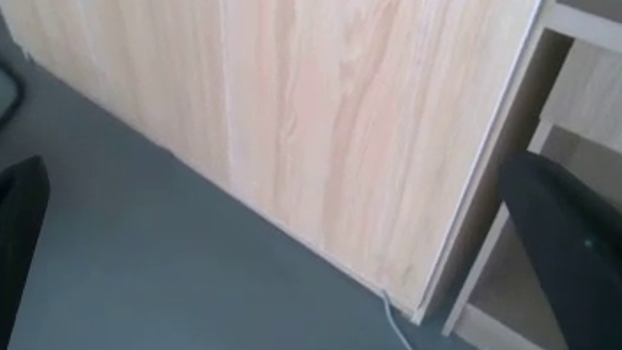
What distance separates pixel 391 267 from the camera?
3.421 ft

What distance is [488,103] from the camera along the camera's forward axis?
2.418 ft

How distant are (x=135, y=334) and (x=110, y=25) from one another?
60.4 cm

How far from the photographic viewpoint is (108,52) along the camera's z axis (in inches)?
46.08

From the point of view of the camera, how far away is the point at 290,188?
1076mm

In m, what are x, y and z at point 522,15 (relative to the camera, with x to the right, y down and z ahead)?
(0.217, -0.165, 0.653)

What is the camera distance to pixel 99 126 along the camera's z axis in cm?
136.4

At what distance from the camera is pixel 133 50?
43.73 inches

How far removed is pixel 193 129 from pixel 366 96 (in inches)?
17.49

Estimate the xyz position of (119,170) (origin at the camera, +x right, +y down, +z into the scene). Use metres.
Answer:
(-0.437, -0.009, 1.289)

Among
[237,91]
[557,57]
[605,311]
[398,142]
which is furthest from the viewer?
[237,91]

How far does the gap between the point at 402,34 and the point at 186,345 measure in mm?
674

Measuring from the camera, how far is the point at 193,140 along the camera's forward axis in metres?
1.18

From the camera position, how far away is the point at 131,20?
1.06 m

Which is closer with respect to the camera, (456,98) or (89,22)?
(456,98)

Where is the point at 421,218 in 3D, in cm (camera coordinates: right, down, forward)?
(16.6, 6.8, 92.3)

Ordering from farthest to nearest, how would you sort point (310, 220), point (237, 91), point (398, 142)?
point (310, 220) > point (237, 91) > point (398, 142)

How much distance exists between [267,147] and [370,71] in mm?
296

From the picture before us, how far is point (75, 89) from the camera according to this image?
4.711 feet

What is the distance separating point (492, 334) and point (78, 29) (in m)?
1.01

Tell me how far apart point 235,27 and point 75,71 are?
23.82 inches

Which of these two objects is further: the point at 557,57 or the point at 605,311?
the point at 557,57

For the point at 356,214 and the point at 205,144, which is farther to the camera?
the point at 205,144
